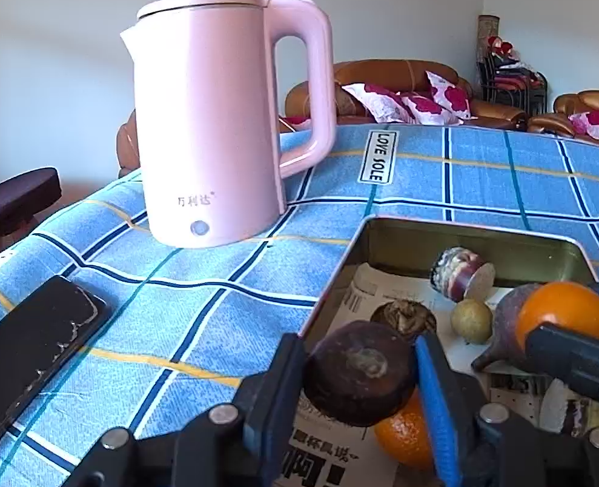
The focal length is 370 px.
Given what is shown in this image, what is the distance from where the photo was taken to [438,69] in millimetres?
2980

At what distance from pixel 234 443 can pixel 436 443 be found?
0.158 ft

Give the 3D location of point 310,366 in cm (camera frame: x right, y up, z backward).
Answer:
(0.3, -3.9, -11.4)

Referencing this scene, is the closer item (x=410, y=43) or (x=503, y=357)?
(x=503, y=357)

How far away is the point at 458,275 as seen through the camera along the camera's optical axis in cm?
20.8

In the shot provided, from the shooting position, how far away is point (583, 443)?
54 mm

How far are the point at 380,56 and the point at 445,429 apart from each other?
331.6 centimetres

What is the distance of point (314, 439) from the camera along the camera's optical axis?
0.147 meters

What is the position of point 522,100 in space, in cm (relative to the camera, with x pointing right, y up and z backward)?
(225.4, 151.6, -311.9)

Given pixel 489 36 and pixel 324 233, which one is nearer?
pixel 324 233

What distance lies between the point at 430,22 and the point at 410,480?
12.963 feet

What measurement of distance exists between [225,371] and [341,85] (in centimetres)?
247.2

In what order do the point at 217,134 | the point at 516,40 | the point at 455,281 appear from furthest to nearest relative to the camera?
1. the point at 516,40
2. the point at 217,134
3. the point at 455,281

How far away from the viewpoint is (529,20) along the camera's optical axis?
3.095 meters

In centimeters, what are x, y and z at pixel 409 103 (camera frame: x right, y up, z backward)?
(75.2, 100.0, -240.4)

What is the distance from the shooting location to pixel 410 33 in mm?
2969

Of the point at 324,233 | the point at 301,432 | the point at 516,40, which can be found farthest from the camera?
the point at 516,40

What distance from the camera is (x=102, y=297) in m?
0.261

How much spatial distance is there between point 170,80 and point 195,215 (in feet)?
0.381

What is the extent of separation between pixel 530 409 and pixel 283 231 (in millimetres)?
249

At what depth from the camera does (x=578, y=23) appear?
2.650m

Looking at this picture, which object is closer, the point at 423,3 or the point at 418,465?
the point at 418,465

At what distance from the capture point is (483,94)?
3.526m
